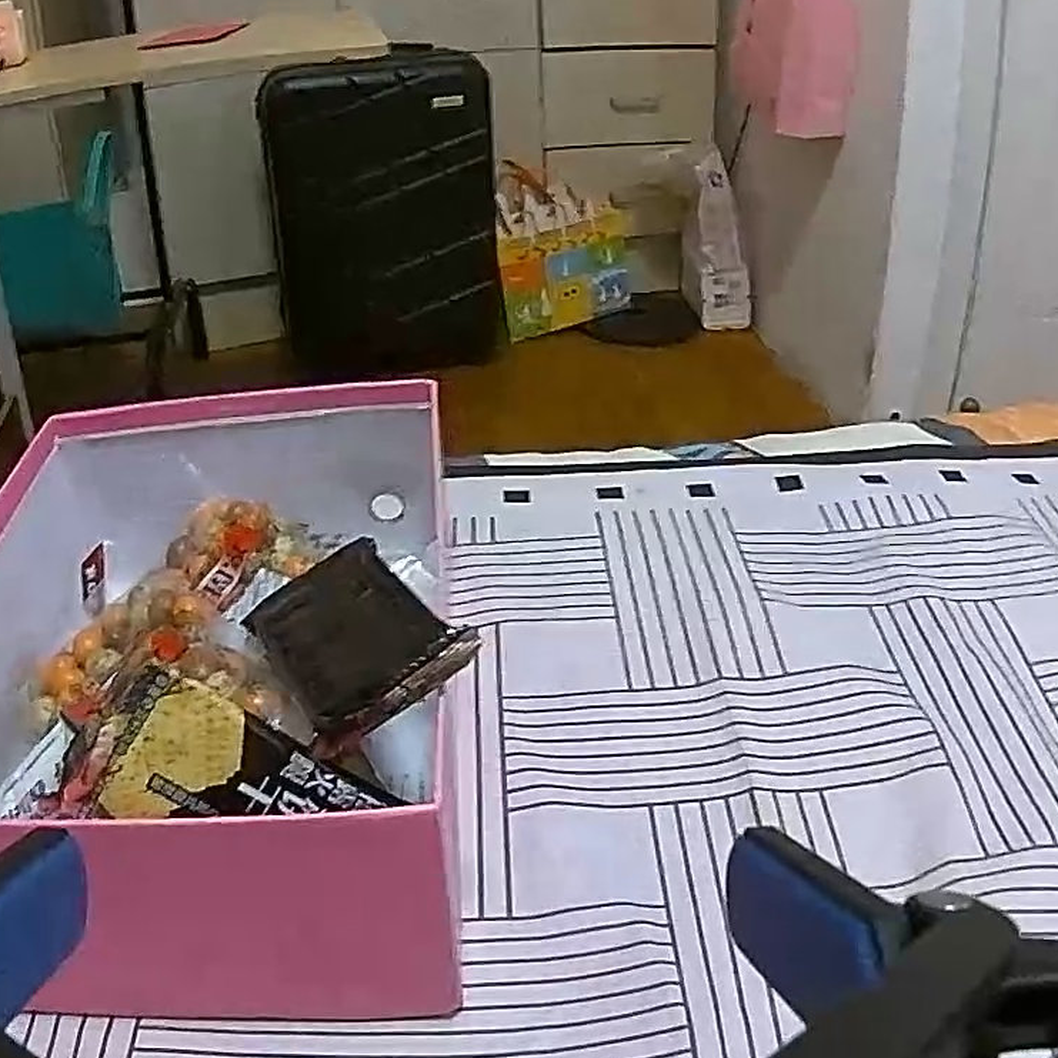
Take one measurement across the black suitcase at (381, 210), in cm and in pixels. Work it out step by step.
Actual size ≈ 35.7 cm
Edges: (272, 221), (496, 199)
Size in pixels = √((496 - 272)² + (221 - 199)²) = 225 px
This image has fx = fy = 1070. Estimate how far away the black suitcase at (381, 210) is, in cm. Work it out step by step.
Depth = focal length × actual size / size in pixels = 1070 × 35.7 / 225 = 169.8 cm
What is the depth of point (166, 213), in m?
1.700
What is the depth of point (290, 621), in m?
0.388
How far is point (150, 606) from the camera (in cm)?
44.0
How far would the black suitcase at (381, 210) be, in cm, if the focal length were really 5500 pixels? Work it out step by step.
Depth = focal length × actual size / size in pixels = 5500 × 35.7 / 225 = 872.7 cm
